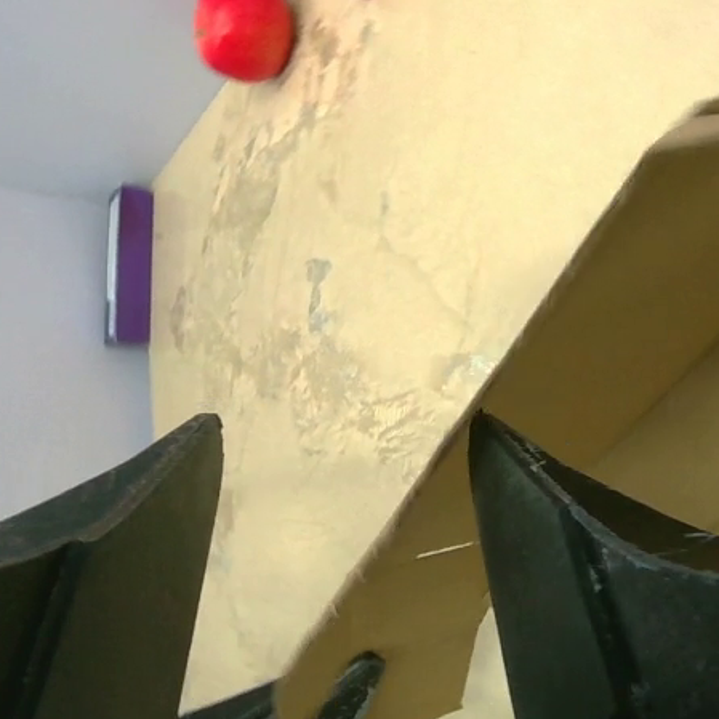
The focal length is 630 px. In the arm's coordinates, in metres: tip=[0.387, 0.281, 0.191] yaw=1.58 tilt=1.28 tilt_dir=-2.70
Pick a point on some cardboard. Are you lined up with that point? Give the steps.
Cardboard: pixel (678, 367)
Going straight down, the gripper lands at: (684, 442)
Error right in the picture ≈ 0.009 m
Error up in the picture ≈ 0.027 m
Picture right, in the arm's axes = (cos(yaw), sin(yaw)) = (cos(1.58), sin(1.58)) = (-0.009, 1.000)
Picture up, in the arm's axes = (-sin(yaw), cos(yaw)) = (-1.000, -0.009)
Move = error right × picture right + error up × picture up = 0.009 × (-0.009, 1.000) + 0.027 × (-1.000, -0.009) = (-0.027, 0.009) m
Target = tip + move = (0.387, 0.281) + (-0.027, 0.009) = (0.360, 0.290) m
Length of the move = √((-0.027)² + 0.009²) = 0.028 m
Lined up (within 0.02 m)? 0.028 ≥ 0.02, so no
